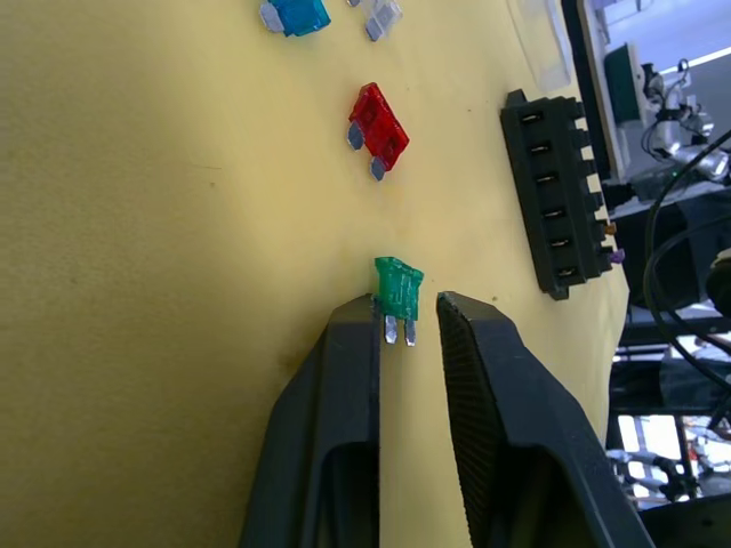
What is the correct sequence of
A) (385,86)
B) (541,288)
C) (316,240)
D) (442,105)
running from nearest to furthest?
(316,240) → (385,86) → (442,105) → (541,288)

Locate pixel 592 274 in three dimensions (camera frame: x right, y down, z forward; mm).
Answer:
(114, 2, 224)

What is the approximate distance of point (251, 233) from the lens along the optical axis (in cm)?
8.0

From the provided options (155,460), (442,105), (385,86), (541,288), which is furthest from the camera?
(541,288)

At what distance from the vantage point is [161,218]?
2.66 inches

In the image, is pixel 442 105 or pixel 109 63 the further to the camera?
pixel 442 105

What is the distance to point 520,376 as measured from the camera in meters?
0.065

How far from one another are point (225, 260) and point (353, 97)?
0.061m

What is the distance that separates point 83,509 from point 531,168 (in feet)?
0.715

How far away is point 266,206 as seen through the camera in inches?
3.32

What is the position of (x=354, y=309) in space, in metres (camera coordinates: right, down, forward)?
(-0.002, 0.008, 0.090)

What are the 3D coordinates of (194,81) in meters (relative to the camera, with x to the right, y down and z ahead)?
(-0.029, -0.032, 0.076)

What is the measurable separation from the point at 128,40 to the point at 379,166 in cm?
6.3

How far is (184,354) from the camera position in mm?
67

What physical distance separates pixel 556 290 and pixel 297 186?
7.15 inches

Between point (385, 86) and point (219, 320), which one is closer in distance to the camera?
point (219, 320)

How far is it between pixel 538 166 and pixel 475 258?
8.7cm

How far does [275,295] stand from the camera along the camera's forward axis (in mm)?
82

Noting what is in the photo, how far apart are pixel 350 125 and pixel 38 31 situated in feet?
0.215

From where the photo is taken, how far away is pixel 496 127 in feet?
0.712

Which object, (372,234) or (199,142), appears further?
(372,234)

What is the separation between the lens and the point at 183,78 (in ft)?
0.243

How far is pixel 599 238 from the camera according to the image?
22.2cm
